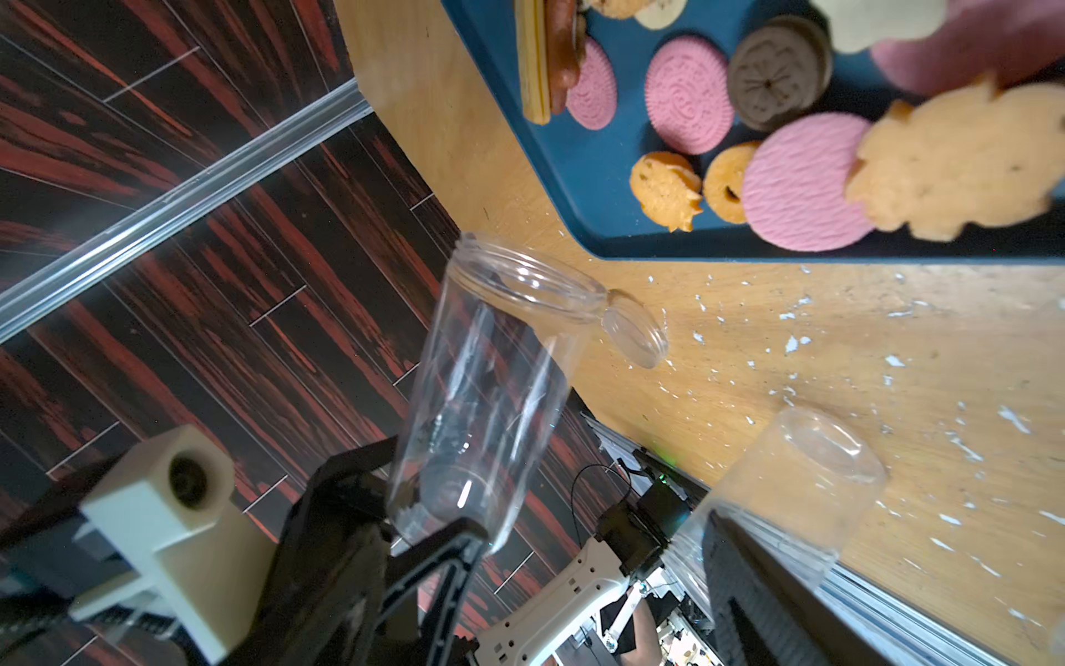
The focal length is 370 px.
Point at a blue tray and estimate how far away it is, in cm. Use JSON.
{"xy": [582, 162], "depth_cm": 24.5}
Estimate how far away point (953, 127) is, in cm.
9.0
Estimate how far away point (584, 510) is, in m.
0.86
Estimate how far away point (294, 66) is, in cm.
53.7
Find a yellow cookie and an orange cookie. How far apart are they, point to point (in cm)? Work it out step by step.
Yellow cookie: pixel (663, 181), depth ~ 17.7 cm
Orange cookie: pixel (723, 183), depth ~ 16.3 cm
Difference in the image plane ~ 2.2 cm
Depth difference = 17.7 - 16.3 = 1.4 cm
Straight-line distance = sqrt(difference in the image plane**2 + depth difference**2) = sqrt(2.2**2 + 1.4**2) = 2.6 cm
